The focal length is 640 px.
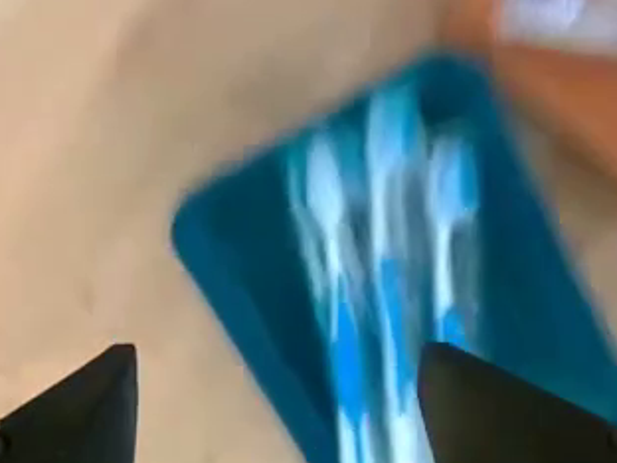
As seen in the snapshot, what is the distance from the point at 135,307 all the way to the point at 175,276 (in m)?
0.024

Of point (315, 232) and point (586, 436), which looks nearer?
point (586, 436)

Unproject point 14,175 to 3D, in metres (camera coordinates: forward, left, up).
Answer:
(0.274, 0.132, 0.026)

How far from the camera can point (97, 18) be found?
0.879 feet

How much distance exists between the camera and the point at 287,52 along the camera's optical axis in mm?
284

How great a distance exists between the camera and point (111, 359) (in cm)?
9.4

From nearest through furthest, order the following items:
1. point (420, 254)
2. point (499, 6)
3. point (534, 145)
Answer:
point (420, 254) → point (499, 6) → point (534, 145)

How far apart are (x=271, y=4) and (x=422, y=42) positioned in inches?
2.67

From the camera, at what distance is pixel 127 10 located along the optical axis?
26.9 cm

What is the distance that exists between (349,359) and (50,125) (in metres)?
0.163

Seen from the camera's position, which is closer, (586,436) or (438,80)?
(586,436)

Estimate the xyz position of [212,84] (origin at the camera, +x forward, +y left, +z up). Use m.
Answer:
(0.281, 0.043, 0.065)

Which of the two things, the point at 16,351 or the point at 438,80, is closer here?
the point at 438,80

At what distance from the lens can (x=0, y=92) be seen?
0.873 ft

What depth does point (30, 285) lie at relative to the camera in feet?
0.930

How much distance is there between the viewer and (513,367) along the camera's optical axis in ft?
0.915

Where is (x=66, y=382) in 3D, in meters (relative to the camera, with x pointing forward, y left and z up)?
(0.084, 0.034, -0.021)

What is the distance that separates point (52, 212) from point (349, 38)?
15.3 cm

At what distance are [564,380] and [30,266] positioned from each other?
0.781 ft

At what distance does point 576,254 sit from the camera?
32.1cm

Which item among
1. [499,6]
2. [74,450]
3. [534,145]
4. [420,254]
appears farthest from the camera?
[534,145]

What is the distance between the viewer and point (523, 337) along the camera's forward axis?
27.7 cm

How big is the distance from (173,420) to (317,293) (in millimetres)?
106
